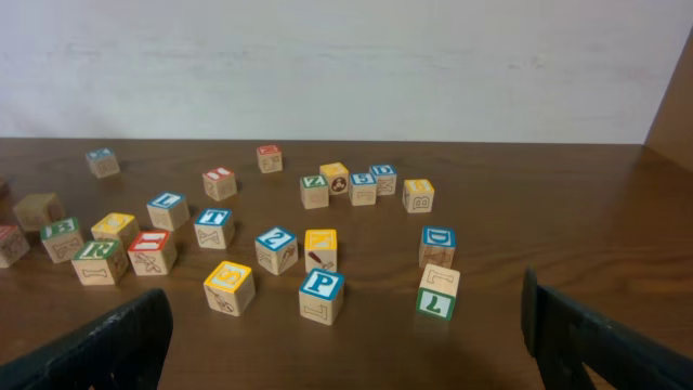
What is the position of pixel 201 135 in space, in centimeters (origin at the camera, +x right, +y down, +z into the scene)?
(-24.9, -10.1, 61.8)

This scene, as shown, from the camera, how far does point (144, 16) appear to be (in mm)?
522

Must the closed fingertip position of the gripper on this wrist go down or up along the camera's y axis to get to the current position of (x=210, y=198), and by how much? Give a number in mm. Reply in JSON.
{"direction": "up", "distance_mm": 28}

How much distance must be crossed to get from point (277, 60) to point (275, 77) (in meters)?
0.03

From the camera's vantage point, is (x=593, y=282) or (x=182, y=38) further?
(x=182, y=38)

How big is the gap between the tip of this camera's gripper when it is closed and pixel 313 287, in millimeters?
199

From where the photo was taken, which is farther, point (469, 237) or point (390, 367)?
point (469, 237)

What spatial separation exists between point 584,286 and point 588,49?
1.407 feet

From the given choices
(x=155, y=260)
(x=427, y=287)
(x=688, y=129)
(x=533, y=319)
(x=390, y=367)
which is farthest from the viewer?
(x=688, y=129)

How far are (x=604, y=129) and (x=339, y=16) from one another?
51.9 cm

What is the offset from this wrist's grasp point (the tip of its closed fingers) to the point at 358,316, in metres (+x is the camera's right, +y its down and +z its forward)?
(0.014, 0.071, 0.207)

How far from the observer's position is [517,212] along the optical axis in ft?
1.47

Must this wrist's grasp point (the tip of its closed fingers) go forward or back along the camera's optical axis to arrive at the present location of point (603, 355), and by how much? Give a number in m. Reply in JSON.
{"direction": "back", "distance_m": 0.026}

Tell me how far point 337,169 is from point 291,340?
0.24m

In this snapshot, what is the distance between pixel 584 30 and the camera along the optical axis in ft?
1.81

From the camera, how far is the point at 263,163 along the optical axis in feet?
1.68

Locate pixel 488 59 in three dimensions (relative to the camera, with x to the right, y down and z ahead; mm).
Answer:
(237, -218, 568)

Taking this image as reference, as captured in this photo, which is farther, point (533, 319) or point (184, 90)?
point (184, 90)

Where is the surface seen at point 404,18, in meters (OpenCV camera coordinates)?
(0.094, -0.266, 0.535)

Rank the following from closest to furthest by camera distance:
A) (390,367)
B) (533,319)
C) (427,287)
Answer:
1. (533,319)
2. (390,367)
3. (427,287)

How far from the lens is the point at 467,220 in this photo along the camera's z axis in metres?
0.43

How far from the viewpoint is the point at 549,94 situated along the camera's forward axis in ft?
1.97

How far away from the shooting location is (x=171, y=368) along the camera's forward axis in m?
0.26

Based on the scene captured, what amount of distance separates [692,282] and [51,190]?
0.75 meters

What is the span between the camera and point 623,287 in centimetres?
34.1

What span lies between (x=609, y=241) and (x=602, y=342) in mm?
422

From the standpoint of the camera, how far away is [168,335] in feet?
0.30
